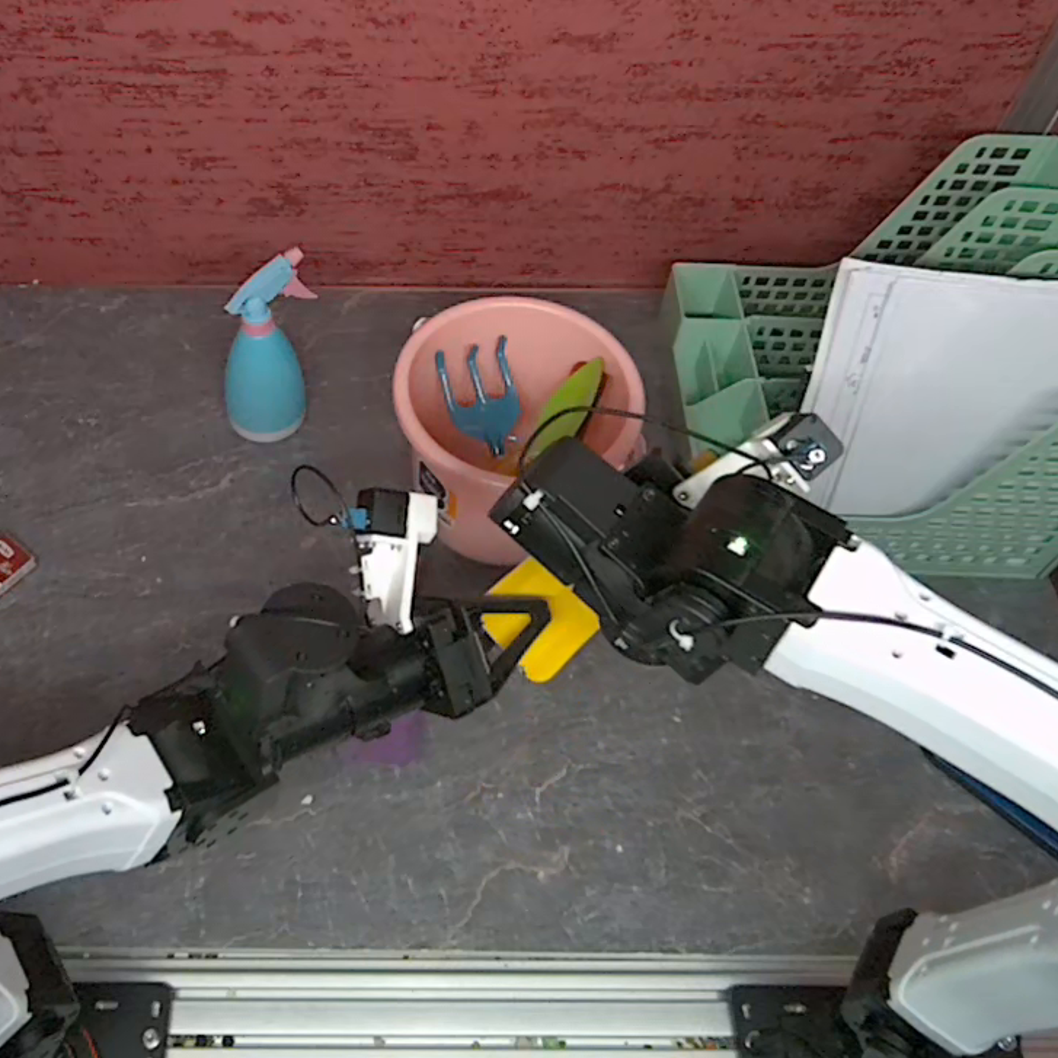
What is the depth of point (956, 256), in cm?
101.3
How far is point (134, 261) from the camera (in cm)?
123.1
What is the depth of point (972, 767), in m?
0.461
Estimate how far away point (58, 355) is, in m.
1.175
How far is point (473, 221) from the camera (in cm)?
118.8
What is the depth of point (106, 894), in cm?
82.1
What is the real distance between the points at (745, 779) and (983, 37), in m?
0.732
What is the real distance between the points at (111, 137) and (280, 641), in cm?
70.3
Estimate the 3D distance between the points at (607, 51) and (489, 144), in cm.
15.2
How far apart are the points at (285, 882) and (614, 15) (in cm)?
81.1
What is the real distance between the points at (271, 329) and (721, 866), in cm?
60.6
